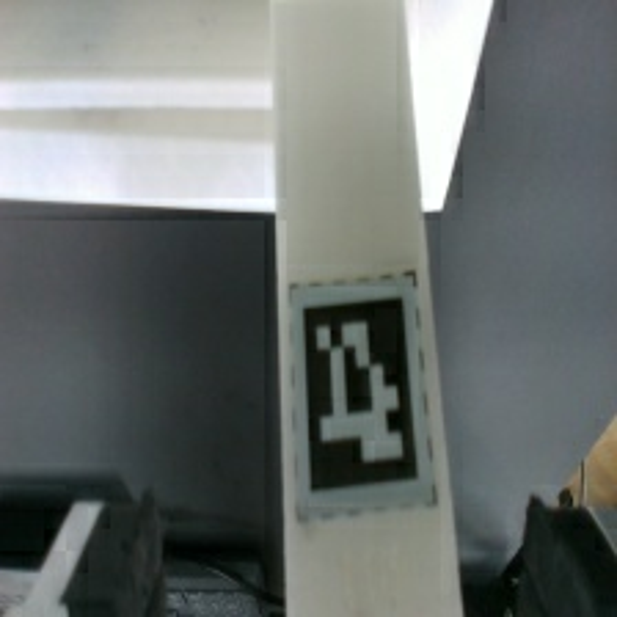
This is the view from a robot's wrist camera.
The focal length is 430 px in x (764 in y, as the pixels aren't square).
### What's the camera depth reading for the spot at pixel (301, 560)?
Around 3.0 in

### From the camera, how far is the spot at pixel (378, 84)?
Around 3.9 in

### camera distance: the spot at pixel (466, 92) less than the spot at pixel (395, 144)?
No

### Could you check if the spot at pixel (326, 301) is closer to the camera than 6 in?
Yes

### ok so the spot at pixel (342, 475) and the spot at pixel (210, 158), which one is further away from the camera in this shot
The spot at pixel (210, 158)

